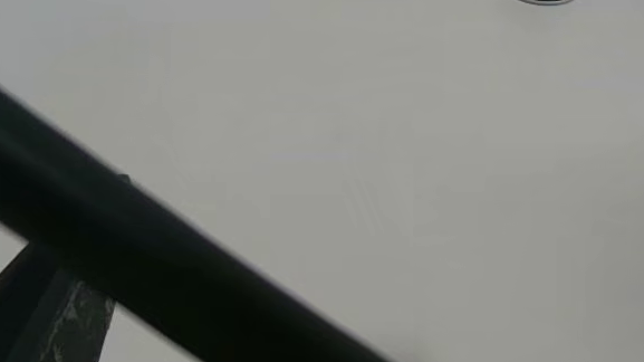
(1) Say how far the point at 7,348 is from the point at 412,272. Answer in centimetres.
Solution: Close to 15.6 cm.
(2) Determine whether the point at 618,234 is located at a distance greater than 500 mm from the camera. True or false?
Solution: false
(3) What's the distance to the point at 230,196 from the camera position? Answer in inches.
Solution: The depth is 9.9 in.
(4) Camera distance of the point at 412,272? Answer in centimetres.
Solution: Roughly 22.5 cm from the viewpoint.
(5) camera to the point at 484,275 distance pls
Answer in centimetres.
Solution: The point at 484,275 sits about 22.3 cm away.
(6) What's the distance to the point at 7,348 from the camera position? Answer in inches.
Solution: Looks like 3.3 in.
